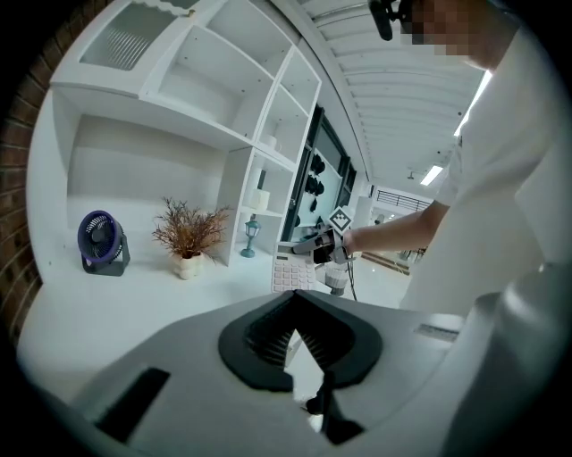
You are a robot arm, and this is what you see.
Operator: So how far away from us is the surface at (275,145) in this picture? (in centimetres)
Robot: 63.4 cm from the camera.
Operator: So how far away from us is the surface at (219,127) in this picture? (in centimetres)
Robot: 34.4 cm from the camera.
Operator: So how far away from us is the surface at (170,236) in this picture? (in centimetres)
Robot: 33.8 cm from the camera.
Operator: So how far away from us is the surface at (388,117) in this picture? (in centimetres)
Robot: 154.6 cm from the camera.
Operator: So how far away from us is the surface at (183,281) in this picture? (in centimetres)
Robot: 36.0 cm from the camera.
